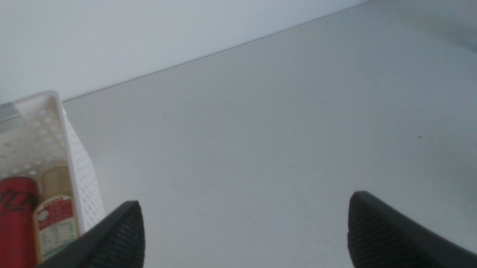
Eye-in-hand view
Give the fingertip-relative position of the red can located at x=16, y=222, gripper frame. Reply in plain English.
26.9 cm to the left, 17.2 cm down and 23.9 cm forward.
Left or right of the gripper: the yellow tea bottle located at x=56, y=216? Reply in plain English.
Left, no doubt.
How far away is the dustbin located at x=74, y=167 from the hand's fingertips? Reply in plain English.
Approximately 29.9 cm.
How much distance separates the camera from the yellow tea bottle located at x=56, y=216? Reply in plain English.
The camera is 41.7 cm from the yellow tea bottle located at x=56, y=216.
